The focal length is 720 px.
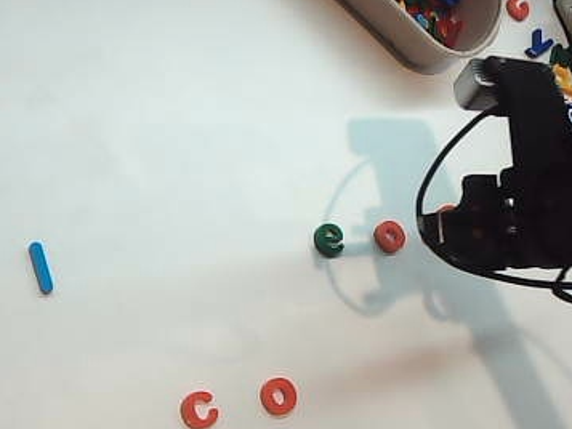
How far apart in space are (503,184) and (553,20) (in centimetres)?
37.1

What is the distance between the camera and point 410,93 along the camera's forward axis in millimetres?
615

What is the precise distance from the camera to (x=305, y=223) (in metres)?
0.531

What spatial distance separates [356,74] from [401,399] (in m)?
0.261

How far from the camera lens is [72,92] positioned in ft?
1.617

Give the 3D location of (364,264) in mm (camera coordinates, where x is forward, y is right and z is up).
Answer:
(540, 59, -38)

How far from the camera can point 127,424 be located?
433mm

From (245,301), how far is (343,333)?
77 mm

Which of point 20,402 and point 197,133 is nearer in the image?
point 20,402

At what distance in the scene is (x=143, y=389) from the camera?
17.47 inches

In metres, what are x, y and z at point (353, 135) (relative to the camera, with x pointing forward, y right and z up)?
(0.575, 0.053, 0.062)

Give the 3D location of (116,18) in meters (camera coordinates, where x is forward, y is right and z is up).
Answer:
(0.524, -0.117, 0.135)

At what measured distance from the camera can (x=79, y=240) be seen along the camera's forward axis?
1.510ft

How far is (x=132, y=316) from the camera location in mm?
457

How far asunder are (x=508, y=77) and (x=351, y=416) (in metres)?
0.244

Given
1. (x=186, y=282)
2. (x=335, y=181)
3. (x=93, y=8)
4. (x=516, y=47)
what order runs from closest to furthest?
(x=186, y=282)
(x=93, y=8)
(x=335, y=181)
(x=516, y=47)

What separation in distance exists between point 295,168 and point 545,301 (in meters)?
0.243

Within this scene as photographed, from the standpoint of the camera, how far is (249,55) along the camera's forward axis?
56.1 centimetres

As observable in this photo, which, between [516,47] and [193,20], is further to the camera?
[516,47]

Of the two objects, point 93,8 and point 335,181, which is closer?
point 93,8

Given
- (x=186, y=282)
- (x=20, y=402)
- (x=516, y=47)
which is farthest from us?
(x=516, y=47)

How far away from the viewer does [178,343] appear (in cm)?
46.3

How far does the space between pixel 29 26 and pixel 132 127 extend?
90 mm
